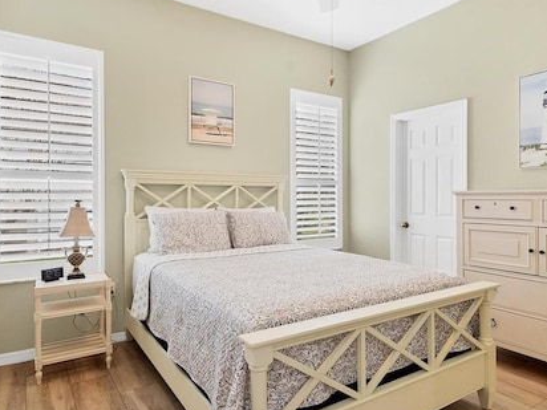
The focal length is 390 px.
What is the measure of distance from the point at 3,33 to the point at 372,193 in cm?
372

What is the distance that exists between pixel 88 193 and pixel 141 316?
3.73ft

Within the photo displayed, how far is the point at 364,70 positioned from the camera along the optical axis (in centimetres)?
458

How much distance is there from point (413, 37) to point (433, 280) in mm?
2867

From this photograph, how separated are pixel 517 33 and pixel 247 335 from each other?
10.8ft

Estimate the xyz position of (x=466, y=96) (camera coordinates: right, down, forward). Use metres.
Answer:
(1.77, -1.00, 3.55)

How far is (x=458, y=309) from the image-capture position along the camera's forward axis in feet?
7.18

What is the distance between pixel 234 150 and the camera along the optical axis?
12.8ft

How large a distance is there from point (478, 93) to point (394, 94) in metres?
0.93

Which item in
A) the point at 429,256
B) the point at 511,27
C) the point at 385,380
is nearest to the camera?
the point at 385,380

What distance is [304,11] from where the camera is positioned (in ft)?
12.3

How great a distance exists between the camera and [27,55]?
2.90 meters

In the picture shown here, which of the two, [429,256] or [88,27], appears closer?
[88,27]

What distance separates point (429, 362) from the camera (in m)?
2.01

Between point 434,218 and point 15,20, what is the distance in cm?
402

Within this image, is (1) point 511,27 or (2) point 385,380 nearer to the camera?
(2) point 385,380

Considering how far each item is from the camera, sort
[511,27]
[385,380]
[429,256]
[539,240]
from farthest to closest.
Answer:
1. [429,256]
2. [511,27]
3. [539,240]
4. [385,380]

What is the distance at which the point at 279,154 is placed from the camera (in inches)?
167

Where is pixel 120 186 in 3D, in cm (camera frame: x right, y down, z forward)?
(-130, -16, 328)

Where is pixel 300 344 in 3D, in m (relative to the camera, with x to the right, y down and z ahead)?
(0.11, 0.56, 1.58)

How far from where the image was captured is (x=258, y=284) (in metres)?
2.04

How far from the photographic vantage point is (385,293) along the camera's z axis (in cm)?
198
